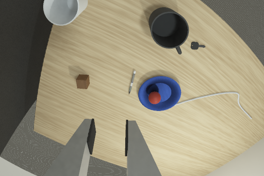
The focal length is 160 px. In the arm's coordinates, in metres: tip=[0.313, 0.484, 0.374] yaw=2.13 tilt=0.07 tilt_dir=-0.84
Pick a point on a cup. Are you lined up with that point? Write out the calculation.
Cup: at (64, 5)
Spot straight below the gripper: (132, 22)
Gap right in the picture: about -0.185 m
Gap up in the picture: about 0.057 m
Picture right, in the arm's axes = (cos(yaw), sin(yaw)) = (cos(2.13), sin(2.13)) = (-0.531, 0.848)
Picture up, in the arm's axes = (-sin(yaw), cos(yaw)) = (-0.848, -0.531)
Move = gap right * picture right + gap up * picture up = -0.185 * (-0.531, 0.848) + 0.057 * (-0.848, -0.531) = (0.050, -0.187) m
New position = tip + move = (0.313, 0.484) + (0.050, -0.187) = (0.363, 0.297) m
Length of the move = sqrt(0.050^2 + (-0.187)^2) = 0.194 m
Lined up (within 0.02 m)? 0.194 >= 0.02, so no
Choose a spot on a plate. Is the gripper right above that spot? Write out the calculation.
Plate: at (164, 89)
Spot straight below the gripper: (132, 22)
Gap right in the picture: about 0.117 m
Gap up in the picture: about -0.214 m
Picture right, in the arm's axes = (cos(yaw), sin(yaw)) = (cos(2.13), sin(2.13)) = (-0.531, 0.848)
Picture up, in the arm's axes = (-sin(yaw), cos(yaw)) = (-0.848, -0.531)
Move = gap right * picture right + gap up * picture up = 0.117 * (-0.531, 0.848) + (-0.214) * (-0.848, -0.531) = (0.119, 0.213) m
New position = tip + move = (0.313, 0.484) + (0.119, 0.213) = (0.432, 0.697) m
Length of the move = sqrt(0.119^2 + 0.213^2) = 0.244 m
Lined up (within 0.02 m)? 0.244 >= 0.02, so no
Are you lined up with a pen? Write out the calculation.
Pen: at (132, 81)
Spot straight below the gripper: (132, 22)
Gap right in the picture: about 0.008 m
Gap up in the picture: about -0.191 m
Picture right, in the arm's axes = (cos(yaw), sin(yaw)) = (cos(2.13), sin(2.13)) = (-0.531, 0.848)
Picture up, in the arm's axes = (-sin(yaw), cos(yaw)) = (-0.848, -0.531)
Move = gap right * picture right + gap up * picture up = 0.008 * (-0.531, 0.848) + (-0.191) * (-0.848, -0.531) = (0.158, 0.108) m
New position = tip + move = (0.313, 0.484) + (0.158, 0.108) = (0.471, 0.592) m
Length of the move = sqrt(0.158^2 + 0.108^2) = 0.191 m
Lined up (within 0.02 m)? 0.191 >= 0.02, so no
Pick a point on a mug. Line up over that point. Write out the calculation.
Mug: at (168, 28)
Spot straight below the gripper: (132, 22)
Gap right in the picture: about 0.100 m
Gap up in the picture: about -0.008 m
Picture right, in the arm's axes = (cos(yaw), sin(yaw)) = (cos(2.13), sin(2.13)) = (-0.531, 0.848)
Picture up, in the arm's axes = (-sin(yaw), cos(yaw)) = (-0.848, -0.531)
Move = gap right * picture right + gap up * picture up = 0.100 * (-0.531, 0.848) + (-0.008) * (-0.848, -0.531) = (-0.046, 0.089) m
New position = tip + move = (0.313, 0.484) + (-0.046, 0.089) = (0.267, 0.573) m
Length of the move = sqrt((-0.046)^2 + 0.089^2) = 0.100 m
Lined up to begin with (within 0.02 m)? 0.100 >= 0.02, so no
